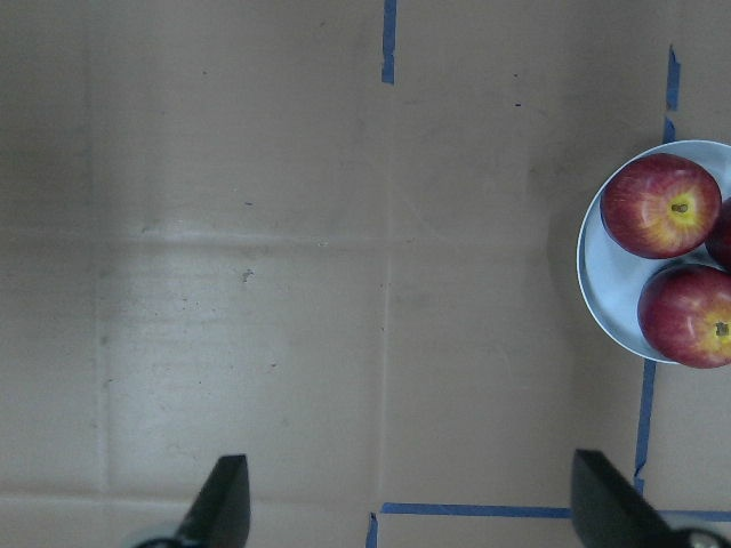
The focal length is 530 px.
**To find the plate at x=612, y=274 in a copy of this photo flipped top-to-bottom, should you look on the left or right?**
Right.

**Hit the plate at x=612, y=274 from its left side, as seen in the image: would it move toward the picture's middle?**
No.

